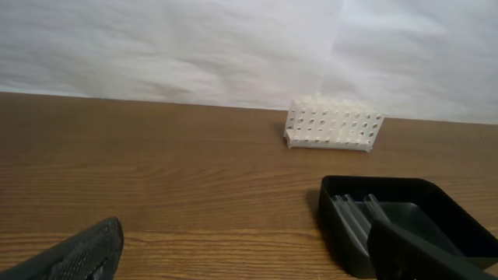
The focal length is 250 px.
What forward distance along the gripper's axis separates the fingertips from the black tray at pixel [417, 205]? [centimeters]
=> The along-axis distance from the fingertips to the black tray at pixel [417, 205] works out to 23.4 centimeters.
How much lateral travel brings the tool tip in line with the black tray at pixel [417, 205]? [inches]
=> Seen from the wrist camera, the black tray at pixel [417, 205] is offset from the fingertips by 10.2 inches right.
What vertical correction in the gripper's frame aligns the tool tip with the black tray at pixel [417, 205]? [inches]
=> The TCP, moving up or down in the gripper's frame to center on the black tray at pixel [417, 205], needs to go 7.2 inches down.
